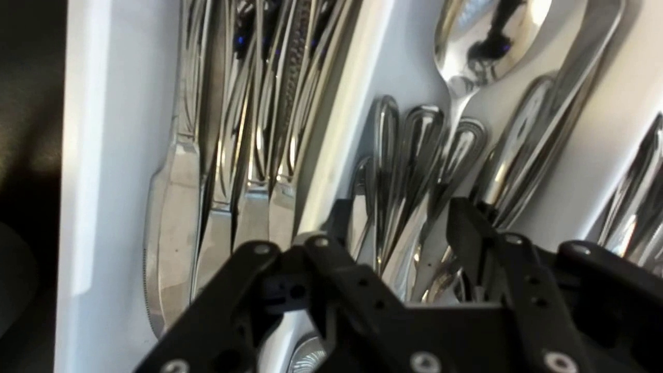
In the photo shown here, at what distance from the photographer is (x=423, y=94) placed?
159 millimetres

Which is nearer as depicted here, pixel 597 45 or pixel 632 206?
pixel 597 45

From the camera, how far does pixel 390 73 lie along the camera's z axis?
6.09 inches

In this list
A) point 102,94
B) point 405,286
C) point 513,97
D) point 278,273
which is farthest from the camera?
point 405,286

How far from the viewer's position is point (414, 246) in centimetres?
17.4

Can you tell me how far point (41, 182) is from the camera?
0.20 meters

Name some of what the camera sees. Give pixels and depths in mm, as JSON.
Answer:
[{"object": "spoon bowl", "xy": [484, 47], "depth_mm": 144}, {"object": "white cutlery tray", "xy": [85, 156], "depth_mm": 138}, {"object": "knives", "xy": [178, 223], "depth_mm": 181}]

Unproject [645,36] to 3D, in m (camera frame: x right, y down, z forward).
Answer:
(0.115, -0.056, 0.140)

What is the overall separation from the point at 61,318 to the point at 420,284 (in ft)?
0.52

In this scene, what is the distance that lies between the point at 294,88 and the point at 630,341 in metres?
0.14

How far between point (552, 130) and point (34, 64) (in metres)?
0.23

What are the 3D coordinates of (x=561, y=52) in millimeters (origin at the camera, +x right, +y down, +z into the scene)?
(89, -53, 149)

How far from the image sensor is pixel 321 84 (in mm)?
150

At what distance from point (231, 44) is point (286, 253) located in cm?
8.8

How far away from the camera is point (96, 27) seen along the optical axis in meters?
0.12

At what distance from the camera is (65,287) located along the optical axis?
0.516 ft

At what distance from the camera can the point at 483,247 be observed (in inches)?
5.20

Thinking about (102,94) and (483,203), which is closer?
(102,94)
